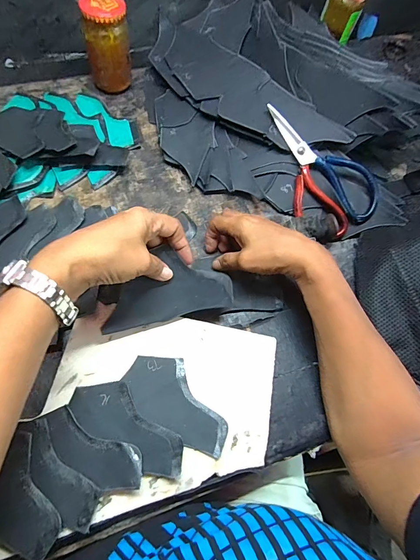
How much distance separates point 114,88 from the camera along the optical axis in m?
0.520

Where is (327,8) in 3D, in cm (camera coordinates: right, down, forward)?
(19.4, -45.2, 57.2)

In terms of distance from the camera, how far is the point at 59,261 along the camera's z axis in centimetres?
22.7

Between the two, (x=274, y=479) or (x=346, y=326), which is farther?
(x=274, y=479)

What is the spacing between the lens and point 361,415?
311 millimetres

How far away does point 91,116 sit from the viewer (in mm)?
490

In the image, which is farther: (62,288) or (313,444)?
(313,444)

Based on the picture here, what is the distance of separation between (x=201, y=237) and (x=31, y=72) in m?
0.423

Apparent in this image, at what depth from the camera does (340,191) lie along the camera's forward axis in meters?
0.446

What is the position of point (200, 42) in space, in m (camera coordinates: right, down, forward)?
(-0.015, -0.369, 0.523)

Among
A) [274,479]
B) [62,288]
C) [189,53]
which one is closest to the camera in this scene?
[62,288]

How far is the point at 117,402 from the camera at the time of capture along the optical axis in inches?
11.82

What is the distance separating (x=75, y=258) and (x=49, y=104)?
1.252ft

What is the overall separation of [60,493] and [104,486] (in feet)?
0.120

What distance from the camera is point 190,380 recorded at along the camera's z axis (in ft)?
1.080

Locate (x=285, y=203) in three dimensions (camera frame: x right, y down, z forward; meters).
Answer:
(0.105, -0.105, 0.463)

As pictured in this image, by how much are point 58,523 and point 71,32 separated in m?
0.653

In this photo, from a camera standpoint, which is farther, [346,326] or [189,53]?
[189,53]

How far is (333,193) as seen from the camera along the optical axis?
45.1 cm

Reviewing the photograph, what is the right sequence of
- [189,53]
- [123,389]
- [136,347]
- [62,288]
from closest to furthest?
[62,288] < [123,389] < [136,347] < [189,53]

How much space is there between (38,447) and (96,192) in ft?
1.041

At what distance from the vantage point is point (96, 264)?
0.808 ft

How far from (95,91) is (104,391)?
1.534ft
